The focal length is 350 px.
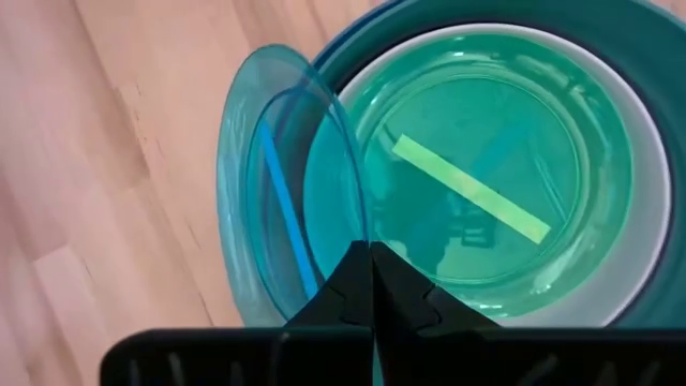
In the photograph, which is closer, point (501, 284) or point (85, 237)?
point (501, 284)

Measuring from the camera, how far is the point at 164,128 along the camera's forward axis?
0.891 ft

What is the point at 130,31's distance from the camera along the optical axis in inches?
10.75

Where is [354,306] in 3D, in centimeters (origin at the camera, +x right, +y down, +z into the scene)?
(0.3, 2.1, 6.5)

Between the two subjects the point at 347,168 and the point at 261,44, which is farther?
the point at 261,44

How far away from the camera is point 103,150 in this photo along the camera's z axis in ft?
0.93

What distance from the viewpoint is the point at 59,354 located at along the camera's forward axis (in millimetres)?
304

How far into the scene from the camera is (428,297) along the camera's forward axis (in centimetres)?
6.9

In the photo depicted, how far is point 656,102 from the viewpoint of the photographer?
6.74 inches

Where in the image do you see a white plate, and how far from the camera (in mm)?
(643, 161), 173 mm

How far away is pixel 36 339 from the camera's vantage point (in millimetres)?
308

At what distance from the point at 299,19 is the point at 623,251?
0.24 meters

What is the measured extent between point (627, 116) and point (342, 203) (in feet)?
0.50

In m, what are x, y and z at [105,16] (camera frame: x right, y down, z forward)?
(-0.189, -0.144, 0.277)

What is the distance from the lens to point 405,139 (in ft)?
0.69

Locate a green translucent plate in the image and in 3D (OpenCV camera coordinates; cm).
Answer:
[482,161], at (8.4, -2.0, 20.3)

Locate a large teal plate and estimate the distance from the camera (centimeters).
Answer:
[354,59], 20.4 centimeters

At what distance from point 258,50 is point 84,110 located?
0.16 meters

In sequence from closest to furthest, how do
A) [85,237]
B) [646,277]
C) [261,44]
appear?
1. [646,277]
2. [261,44]
3. [85,237]
